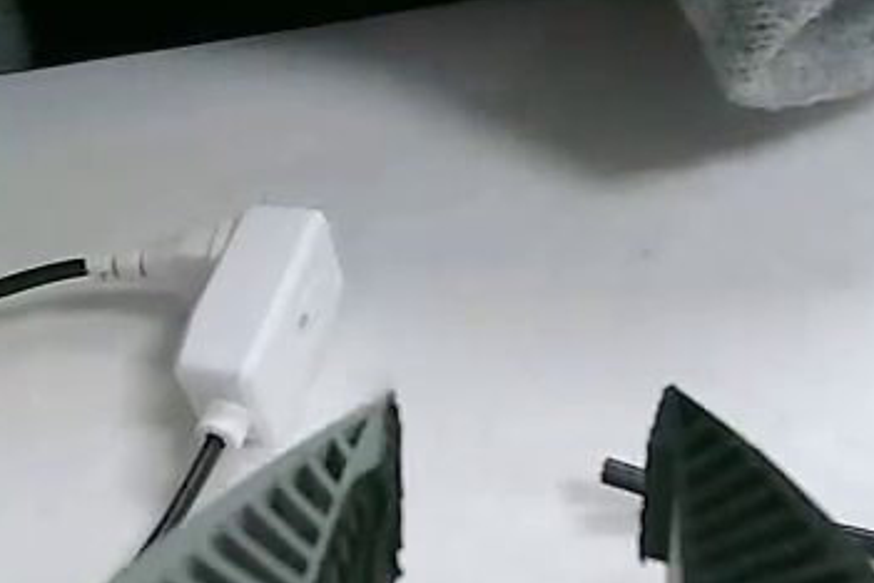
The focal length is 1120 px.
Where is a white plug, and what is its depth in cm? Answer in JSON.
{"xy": [262, 315], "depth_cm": 22.9}
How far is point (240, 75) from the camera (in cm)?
30.3
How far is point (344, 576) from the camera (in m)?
0.108
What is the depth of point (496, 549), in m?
0.203
